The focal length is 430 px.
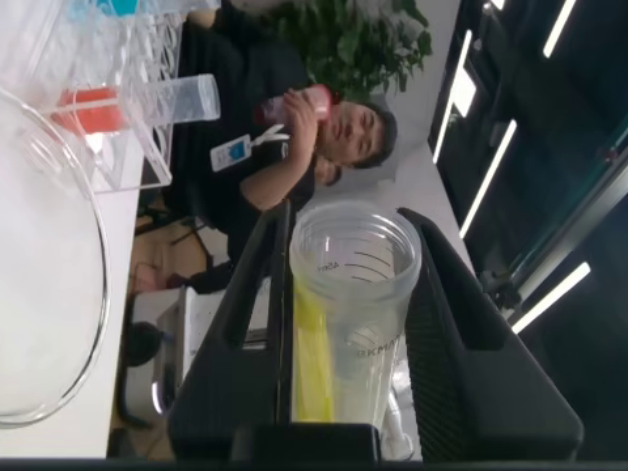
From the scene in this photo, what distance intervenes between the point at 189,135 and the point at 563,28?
4336 mm

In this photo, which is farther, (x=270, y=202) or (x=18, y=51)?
(x=270, y=202)

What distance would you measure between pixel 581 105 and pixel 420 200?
167.0 cm

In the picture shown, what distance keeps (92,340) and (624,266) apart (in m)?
4.248

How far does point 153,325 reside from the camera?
1914 mm

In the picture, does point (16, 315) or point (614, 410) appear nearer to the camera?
point (16, 315)

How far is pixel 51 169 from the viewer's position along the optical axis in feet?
0.966

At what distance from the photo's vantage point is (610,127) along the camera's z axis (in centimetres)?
355.3

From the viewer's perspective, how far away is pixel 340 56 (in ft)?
8.865

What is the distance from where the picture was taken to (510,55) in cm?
477.5

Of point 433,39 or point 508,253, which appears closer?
point 433,39

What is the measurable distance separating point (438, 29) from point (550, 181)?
2.052 m

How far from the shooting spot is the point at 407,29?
305.6cm

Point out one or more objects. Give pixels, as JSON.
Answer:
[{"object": "tube", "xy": [348, 327]}]

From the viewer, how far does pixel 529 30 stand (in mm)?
4407

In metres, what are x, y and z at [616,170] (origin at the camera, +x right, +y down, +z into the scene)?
(2.200, -0.469, 3.072)

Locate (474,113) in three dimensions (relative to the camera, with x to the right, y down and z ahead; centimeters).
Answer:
(211.5, -161.2, 561.5)

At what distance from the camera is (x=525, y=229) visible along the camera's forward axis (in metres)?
4.724
